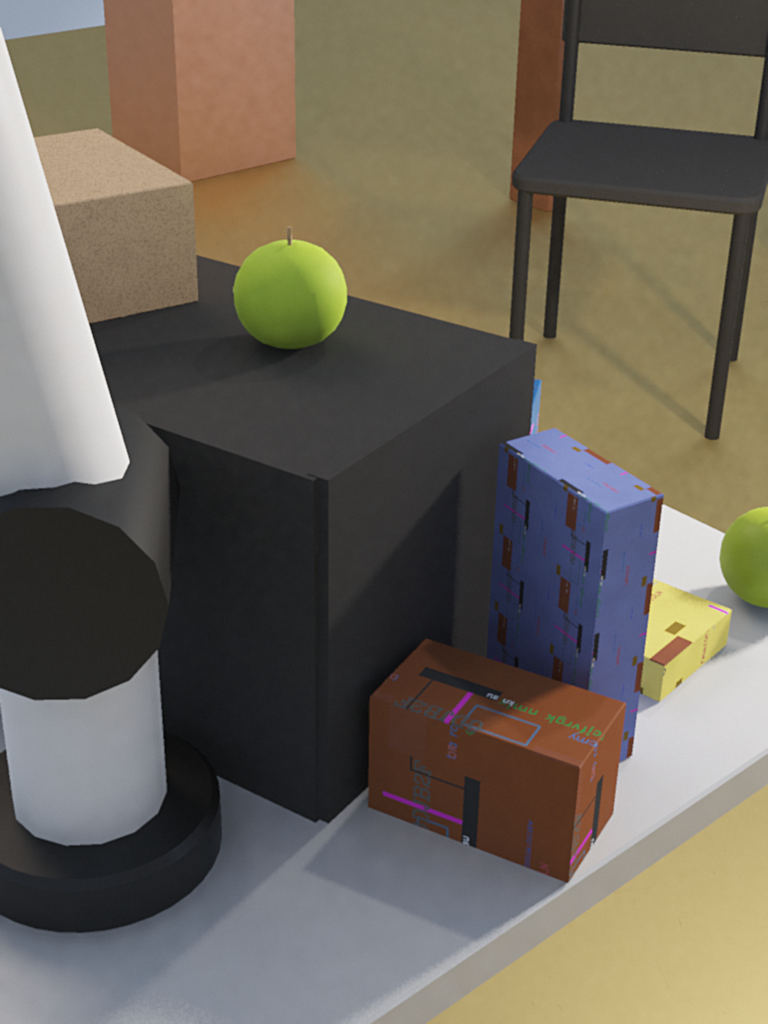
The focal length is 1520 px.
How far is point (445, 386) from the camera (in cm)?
81.4
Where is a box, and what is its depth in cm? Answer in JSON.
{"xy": [495, 757], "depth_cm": 77.1}
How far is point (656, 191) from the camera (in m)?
2.632
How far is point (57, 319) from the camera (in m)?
0.637
